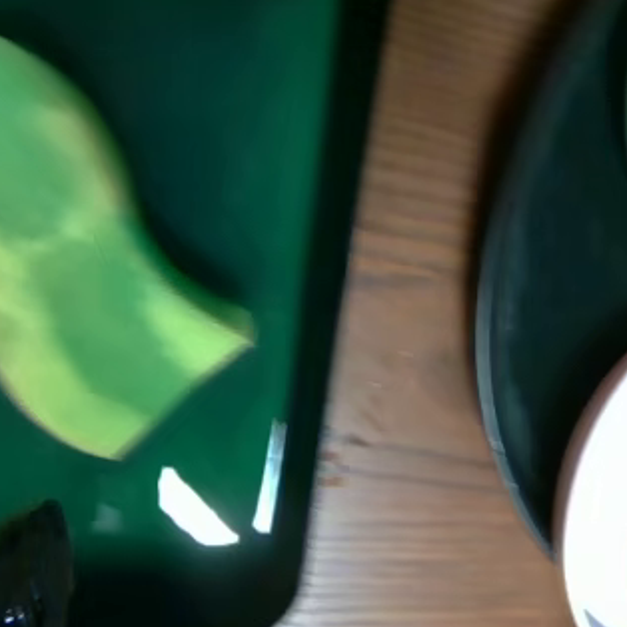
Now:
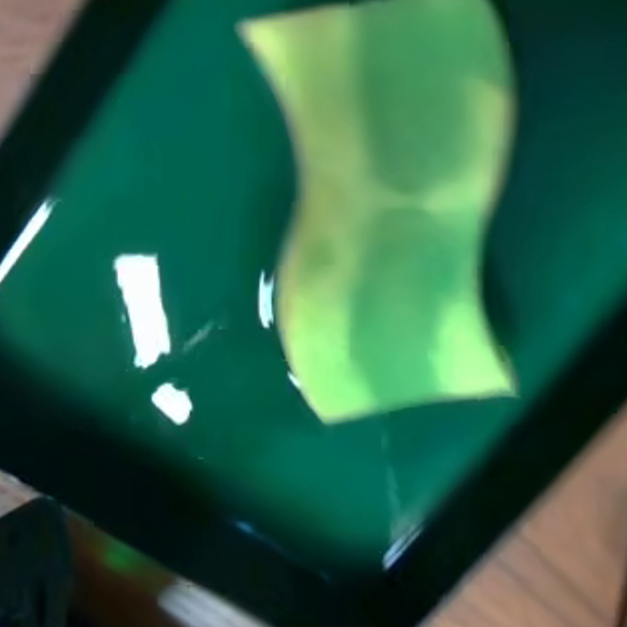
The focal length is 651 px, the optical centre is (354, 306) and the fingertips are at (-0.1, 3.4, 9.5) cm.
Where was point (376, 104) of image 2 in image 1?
out of view
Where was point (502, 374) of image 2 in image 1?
[233, 331]
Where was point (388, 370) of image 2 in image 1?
[137, 385]
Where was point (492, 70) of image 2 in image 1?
[43, 93]
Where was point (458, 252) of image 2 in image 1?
[123, 258]
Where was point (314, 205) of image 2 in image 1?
out of view
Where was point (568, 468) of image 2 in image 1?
[333, 365]
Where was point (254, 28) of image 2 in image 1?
out of view
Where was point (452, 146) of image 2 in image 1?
[53, 175]
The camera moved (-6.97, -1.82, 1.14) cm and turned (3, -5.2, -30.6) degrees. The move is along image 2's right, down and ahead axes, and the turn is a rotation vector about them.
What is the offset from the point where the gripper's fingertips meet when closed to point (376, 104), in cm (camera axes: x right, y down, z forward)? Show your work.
In image 1: out of view, so can't triangulate
Depth by eye ≈ 18.4 cm
Right of the camera = (x − centre x) × depth / focal length = (376 − 354) × 18.4 / 651 = 0.6 cm
Down from the camera = (y − centre y) × depth / focal length = (104 − 306) × 18.4 / 651 = -5.7 cm
From the fingertips = (right, down, depth) − fingertips = (0.6, -5.7, 18.4) − (-0.1, 3.4, 9.5) = (0.7, -9.1, 8.9) cm
If I closed now, would that point be between the fingertips? no
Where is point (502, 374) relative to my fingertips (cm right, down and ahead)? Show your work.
In image 1: (233, 331)
Lens distortion: small
Without the rotation = (233, 331) rotated by (-3, 5.2, 30.6) degrees = (286, 314)
Shift in x = 286 − 502 = -216 px
Pixels from centre = 286 − 354 = -68 px
Depth = (focal length × move right − pixels from centre × move ahead) / shift = (651 × (-6.97) − (-68) × 1.14) / (-216) = (-4537.47 − (-77.52)) / (-216) = -4459.95 / (-216) = 20.6 cm
Right of the camera = (x − centre x) × depth / focal length = (502 − 354) × 20.6 / 651 = 4.7 cm
Down from the camera = (y − centre y) × depth / focal length = (374 − 306) × 20.6 / 651 = 2.2 cm
From the fingertips = (right, down, depth) − fingertips = (4.7, 2.2, 20.6) − (-0.1, 3.4, 9.5) = (4.8, -1.2, 11.1) cm
If I closed now, would that point be between the fingertips? no
